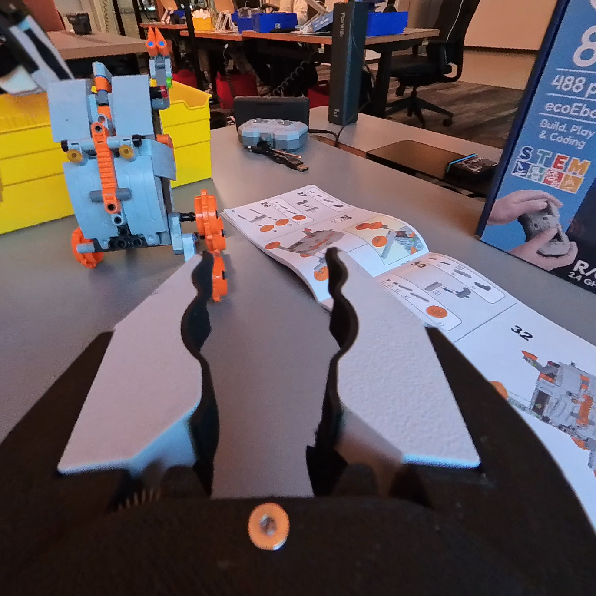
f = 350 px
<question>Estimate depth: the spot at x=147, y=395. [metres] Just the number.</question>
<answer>0.073</answer>
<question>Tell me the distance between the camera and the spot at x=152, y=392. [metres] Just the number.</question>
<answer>0.074</answer>
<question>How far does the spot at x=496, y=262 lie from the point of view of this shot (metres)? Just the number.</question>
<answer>0.317</answer>
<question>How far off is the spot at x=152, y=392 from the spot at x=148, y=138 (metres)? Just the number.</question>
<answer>0.207</answer>
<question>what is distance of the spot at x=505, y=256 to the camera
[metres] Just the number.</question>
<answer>0.323</answer>
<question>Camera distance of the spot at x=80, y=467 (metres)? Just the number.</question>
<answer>0.060</answer>
